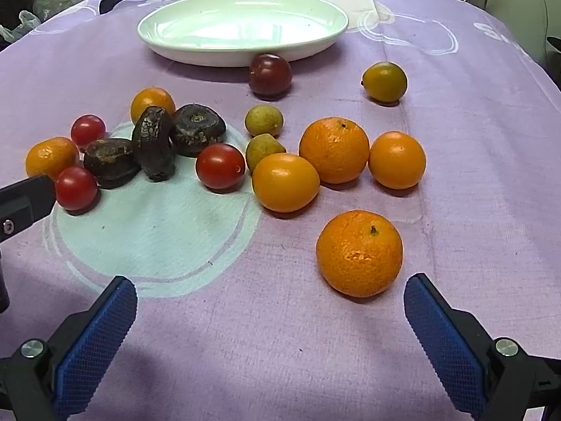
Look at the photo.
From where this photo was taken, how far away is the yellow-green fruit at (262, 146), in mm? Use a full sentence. The yellow-green fruit at (262, 146) has a depth from the camera of 210mm.
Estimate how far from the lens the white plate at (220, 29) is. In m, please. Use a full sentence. The camera is separated from the white plate at (220, 29) by 0.402m.
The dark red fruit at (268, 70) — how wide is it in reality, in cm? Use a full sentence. The dark red fruit at (268, 70) has a width of 3.7cm.
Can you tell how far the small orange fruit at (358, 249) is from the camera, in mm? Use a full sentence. Looking through the camera, the small orange fruit at (358, 249) is about 146mm away.
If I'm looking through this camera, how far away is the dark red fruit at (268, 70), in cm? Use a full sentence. The range from the camera to the dark red fruit at (268, 70) is 27.3cm.
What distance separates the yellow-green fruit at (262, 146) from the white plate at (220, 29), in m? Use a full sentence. A straight line from the yellow-green fruit at (262, 146) to the white plate at (220, 29) would be 0.271m long.
